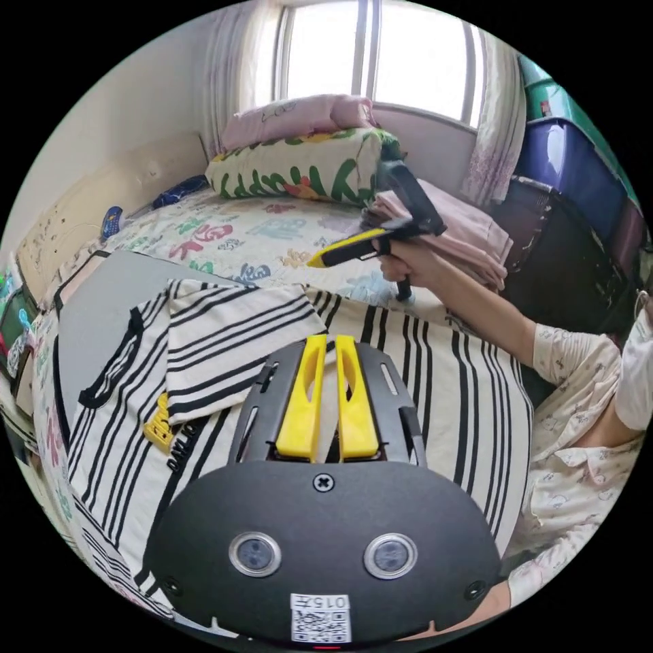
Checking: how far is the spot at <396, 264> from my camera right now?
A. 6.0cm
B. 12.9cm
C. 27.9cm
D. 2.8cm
C.
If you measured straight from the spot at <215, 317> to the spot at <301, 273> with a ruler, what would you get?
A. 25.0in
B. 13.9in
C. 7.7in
C.
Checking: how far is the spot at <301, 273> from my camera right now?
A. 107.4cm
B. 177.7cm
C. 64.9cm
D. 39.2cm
D.
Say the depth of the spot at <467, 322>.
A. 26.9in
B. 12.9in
B.
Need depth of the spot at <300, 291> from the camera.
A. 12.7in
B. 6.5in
A.
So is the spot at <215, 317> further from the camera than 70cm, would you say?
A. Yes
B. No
B.
